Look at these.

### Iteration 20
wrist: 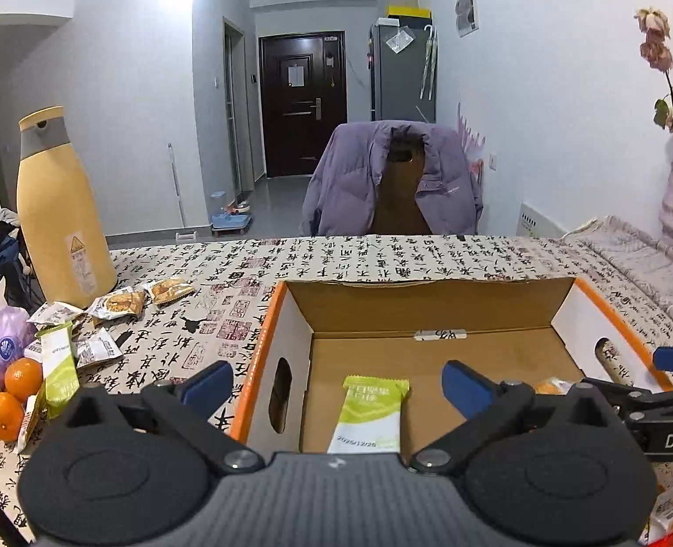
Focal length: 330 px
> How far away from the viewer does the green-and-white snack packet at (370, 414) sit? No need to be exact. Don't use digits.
Nine inches.

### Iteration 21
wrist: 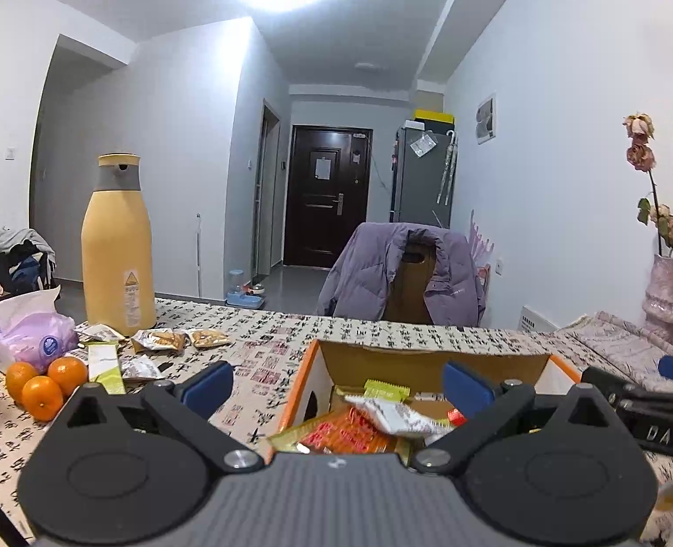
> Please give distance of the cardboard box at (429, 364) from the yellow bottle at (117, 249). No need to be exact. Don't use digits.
Nineteen inches.
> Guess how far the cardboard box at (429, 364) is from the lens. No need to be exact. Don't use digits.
Fifteen inches.
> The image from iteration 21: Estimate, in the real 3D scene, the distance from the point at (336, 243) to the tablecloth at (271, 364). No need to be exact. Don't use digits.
One hundred seventy-three inches.
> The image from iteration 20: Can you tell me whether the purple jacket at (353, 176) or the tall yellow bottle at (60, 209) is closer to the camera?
The tall yellow bottle.
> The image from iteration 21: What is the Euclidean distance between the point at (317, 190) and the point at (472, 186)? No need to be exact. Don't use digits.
One hundred seven inches.
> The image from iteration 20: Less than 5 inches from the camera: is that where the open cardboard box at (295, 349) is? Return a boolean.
False
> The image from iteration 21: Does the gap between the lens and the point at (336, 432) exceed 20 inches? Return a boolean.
False
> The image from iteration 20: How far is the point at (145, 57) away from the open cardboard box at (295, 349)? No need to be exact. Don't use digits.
One hundred eleven inches.
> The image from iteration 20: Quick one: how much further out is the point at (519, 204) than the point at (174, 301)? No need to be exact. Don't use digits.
Thirty-nine inches.
